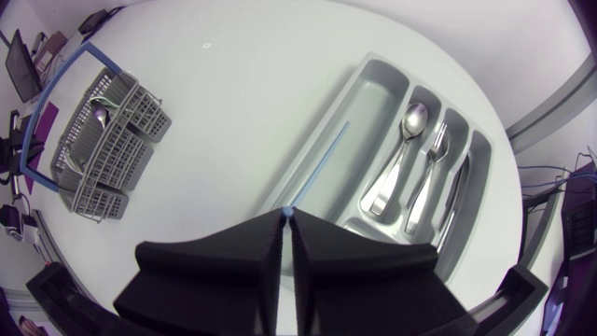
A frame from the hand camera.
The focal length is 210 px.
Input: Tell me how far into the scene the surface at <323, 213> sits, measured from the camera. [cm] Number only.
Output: 28
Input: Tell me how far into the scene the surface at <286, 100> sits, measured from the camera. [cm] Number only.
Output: 34
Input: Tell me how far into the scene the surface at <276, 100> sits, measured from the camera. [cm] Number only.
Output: 34
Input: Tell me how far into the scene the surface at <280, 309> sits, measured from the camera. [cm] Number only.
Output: 23
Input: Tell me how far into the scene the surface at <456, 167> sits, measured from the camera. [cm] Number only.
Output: 26
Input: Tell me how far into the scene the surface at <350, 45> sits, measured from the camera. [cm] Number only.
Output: 38
